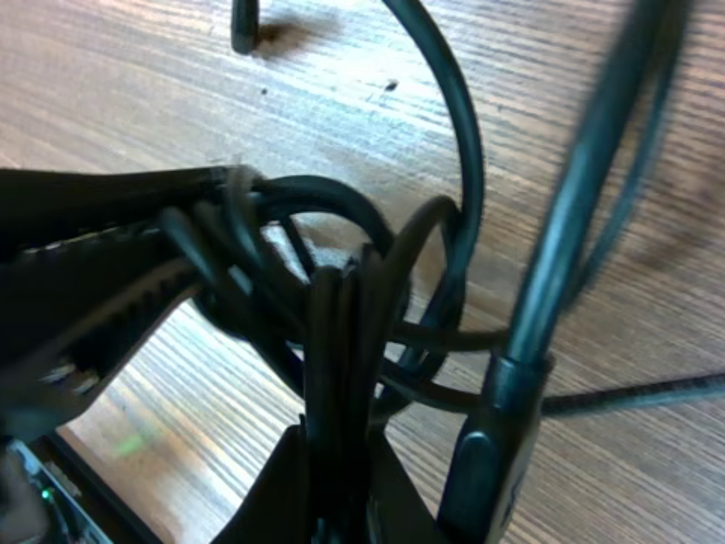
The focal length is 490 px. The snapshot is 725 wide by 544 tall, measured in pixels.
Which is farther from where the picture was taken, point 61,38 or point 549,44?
point 61,38

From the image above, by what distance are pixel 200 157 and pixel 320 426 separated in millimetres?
197

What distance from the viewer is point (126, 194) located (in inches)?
4.33

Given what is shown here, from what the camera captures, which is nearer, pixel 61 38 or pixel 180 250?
pixel 180 250

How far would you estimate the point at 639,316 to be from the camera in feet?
0.522

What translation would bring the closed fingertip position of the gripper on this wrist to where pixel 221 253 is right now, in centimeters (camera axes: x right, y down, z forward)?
(-2.7, -3.9, 1.5)

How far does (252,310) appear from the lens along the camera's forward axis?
0.344 feet

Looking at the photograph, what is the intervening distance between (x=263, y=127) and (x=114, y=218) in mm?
121

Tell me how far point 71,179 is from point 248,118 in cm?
12.7

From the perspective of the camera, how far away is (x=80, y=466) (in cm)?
40.1

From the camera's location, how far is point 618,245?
157 millimetres

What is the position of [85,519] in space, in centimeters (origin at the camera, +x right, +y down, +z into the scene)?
(-21.3, 19.0, 36.4)

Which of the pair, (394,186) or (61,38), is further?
(61,38)

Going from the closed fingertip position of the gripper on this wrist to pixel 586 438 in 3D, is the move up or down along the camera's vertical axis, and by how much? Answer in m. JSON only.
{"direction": "down", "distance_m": 0.025}

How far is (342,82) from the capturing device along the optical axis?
0.633ft

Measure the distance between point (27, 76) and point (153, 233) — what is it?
286mm

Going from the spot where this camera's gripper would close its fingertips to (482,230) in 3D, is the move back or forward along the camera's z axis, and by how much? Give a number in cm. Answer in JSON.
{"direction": "forward", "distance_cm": 8.4}

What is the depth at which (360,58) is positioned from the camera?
18.7cm

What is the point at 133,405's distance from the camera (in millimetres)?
338

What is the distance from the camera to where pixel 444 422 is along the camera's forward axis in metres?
0.206

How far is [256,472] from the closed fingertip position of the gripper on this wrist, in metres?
0.213

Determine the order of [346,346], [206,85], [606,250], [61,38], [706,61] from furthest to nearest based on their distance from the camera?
[61,38]
[206,85]
[606,250]
[706,61]
[346,346]

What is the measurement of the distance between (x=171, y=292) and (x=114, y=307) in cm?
1.9

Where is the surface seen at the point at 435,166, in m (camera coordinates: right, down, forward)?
(0.027, -0.039, 0.182)

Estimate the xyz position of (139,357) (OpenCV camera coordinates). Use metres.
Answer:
(-0.149, 0.057, 0.320)

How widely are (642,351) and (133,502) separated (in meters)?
0.379

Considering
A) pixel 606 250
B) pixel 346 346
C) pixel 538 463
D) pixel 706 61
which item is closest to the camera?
pixel 346 346
